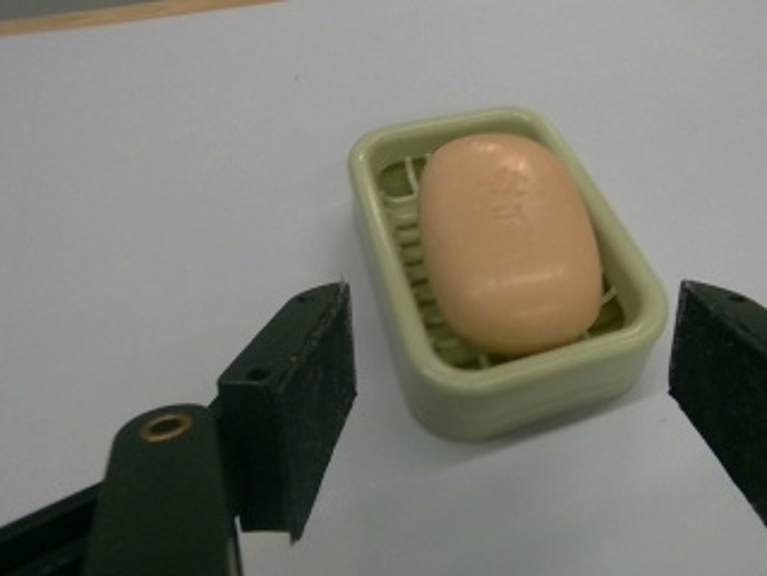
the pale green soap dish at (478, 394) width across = 8.5 cm
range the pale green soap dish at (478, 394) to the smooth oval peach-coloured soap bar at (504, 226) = 5.3 cm
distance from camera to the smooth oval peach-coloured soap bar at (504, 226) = 16.4 cm
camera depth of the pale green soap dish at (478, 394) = 14.5 cm
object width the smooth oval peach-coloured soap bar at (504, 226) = 5.6 cm
